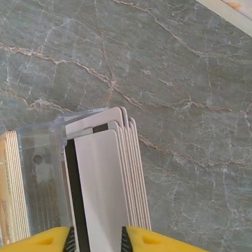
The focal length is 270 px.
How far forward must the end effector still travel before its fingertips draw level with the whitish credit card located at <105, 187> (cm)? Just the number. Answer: 2.8
